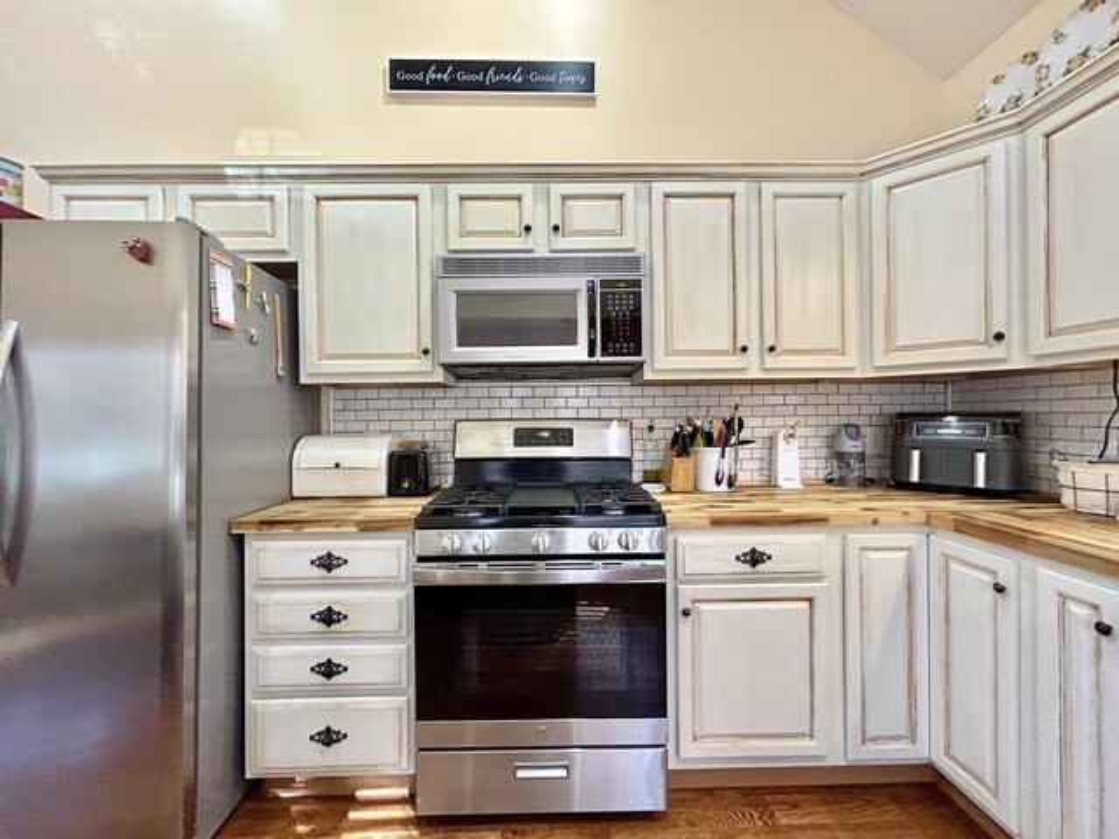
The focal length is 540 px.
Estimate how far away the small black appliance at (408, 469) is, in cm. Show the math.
Endpoints: (408, 447), (408, 496)
Physical size ≈ 18.9 cm
Apparent size = 496 - 447 = 49 px
Distance = focal length · physical size / apparent size = 540 · 18.9 / 49 = 208.3 cm
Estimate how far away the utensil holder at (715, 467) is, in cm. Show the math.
Endpoints: (716, 447), (715, 492)
Physical size ≈ 18.3 cm
Apparent size = √((716 - 715)² + (492 - 447)²) = 45 px
Distance = focal length · physical size / apparent size = 540 · 18.3 / 45 = 219.6 cm
